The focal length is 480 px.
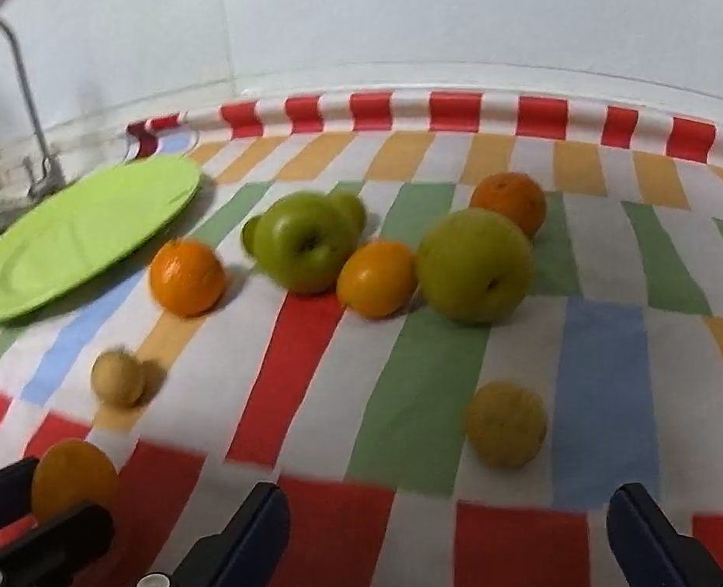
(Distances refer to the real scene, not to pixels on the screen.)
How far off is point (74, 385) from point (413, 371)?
0.172 m

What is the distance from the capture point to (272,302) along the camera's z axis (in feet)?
0.774

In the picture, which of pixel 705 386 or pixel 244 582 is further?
pixel 705 386

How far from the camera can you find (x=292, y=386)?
0.190 metres

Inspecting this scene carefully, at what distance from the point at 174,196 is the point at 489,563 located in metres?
0.318

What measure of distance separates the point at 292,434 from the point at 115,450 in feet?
0.267

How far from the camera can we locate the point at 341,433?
16.8 cm

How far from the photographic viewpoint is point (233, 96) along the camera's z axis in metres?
0.463

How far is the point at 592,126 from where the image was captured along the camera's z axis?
0.358 m

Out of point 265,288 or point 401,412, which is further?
point 265,288

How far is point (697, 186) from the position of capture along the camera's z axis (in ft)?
0.981

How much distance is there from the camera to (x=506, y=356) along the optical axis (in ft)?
0.614

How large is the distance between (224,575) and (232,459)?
0.315 feet

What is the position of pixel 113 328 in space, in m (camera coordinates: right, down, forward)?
(-0.139, 0.015, 0.242)

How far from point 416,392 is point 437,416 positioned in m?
0.014

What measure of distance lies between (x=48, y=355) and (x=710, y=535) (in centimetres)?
32.3

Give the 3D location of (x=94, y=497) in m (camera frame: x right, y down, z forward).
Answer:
(-0.088, 0.059, 0.124)

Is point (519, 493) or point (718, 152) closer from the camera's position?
point (519, 493)

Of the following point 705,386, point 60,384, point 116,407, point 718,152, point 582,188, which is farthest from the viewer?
point 718,152

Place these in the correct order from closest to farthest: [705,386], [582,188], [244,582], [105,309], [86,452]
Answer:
[244,582] < [86,452] < [705,386] < [105,309] < [582,188]

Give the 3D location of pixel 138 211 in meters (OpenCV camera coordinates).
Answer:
(-0.180, -0.069, 0.351)

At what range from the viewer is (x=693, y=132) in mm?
323

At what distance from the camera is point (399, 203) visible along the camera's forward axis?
0.302 metres
